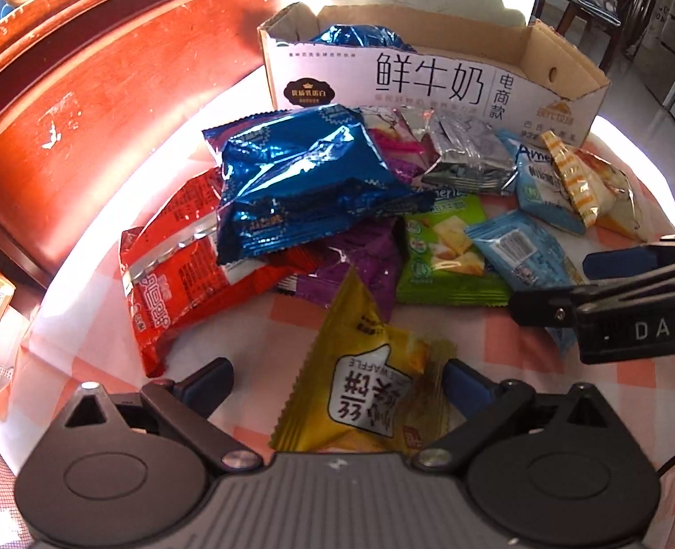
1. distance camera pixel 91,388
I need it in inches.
Approximately 3.0 in.
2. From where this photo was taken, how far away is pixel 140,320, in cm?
About 14.2 cm from the camera.
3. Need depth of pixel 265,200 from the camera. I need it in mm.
126 mm from the camera.
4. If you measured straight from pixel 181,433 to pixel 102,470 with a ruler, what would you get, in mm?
24 mm or so.
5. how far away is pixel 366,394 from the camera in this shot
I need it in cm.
Roughly 10.8 cm.
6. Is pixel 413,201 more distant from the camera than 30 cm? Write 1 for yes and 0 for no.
0
